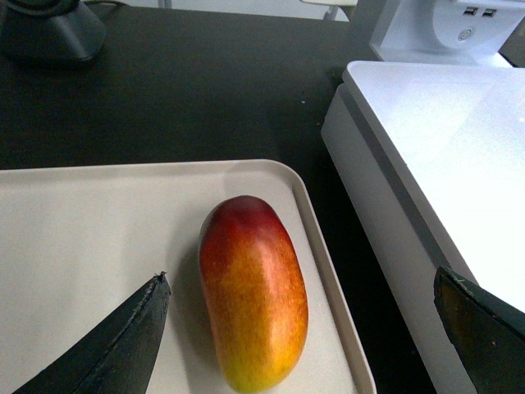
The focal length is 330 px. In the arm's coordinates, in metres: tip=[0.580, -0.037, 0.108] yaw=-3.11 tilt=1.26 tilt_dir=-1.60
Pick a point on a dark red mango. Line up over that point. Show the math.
Dark red mango: at (253, 292)
Going straight down, the gripper lands at: (263, 360)
Gap right in the image ≈ -0.007 m
Gap up in the image ≈ 0.028 m
Image right, in the arm's axes = (cos(yaw), sin(yaw)) = (cos(-3.11), sin(-3.11)) = (-1.000, -0.032)
Image up, in the arm's axes = (-sin(yaw), cos(yaw)) = (0.032, -1.000)
Move = gap right × image right + gap up × image up = -0.007 × (-1.000, -0.032) + 0.028 × (0.032, -1.000) = (0.008, -0.028) m
Target = tip + move = (0.580, -0.037) + (0.008, -0.028) = (0.588, -0.065) m
Length of the move = √(0.008² + (-0.028)²) = 0.029 m
Lined up to begin with (within 0.02 m)? 0.029 ≥ 0.02, so no
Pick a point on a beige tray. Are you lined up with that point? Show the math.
Beige tray: at (75, 231)
Going straight down, the gripper lands at: (263, 360)
Gap right in the image ≈ -0.133 m
Gap up in the image ≈ 0.095 m
Image right, in the arm's axes = (cos(yaw), sin(yaw)) = (cos(-3.11), sin(-3.11)) = (-1.000, -0.032)
Image up, in the arm's axes = (-sin(yaw), cos(yaw)) = (0.032, -1.000)
Move = gap right × image right + gap up × image up = -0.133 × (-1.000, -0.032) + 0.095 × (0.032, -1.000) = (0.136, -0.091) m
Target = tip + move = (0.580, -0.037) + (0.136, -0.091) = (0.716, -0.128) m
Length of the move = √(0.136² + (-0.091)²) = 0.164 m
Lined up (within 0.02 m)? 0.164 ≥ 0.02, so no
